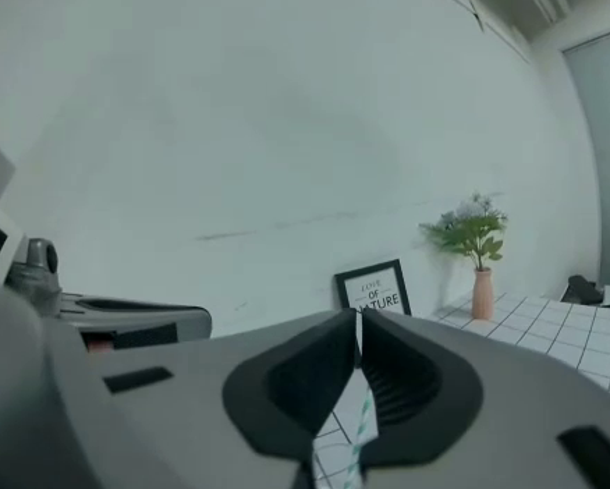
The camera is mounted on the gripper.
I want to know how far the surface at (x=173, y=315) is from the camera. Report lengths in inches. approximately 5.9in
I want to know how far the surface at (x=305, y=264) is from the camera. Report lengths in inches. approximately 17.1in
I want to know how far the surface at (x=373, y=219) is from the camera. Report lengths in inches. approximately 18.1in
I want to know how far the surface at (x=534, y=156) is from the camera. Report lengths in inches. approximately 27.1in
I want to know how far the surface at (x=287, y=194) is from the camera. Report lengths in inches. approximately 16.2in
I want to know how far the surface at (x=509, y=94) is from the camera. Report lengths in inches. approximately 23.7in
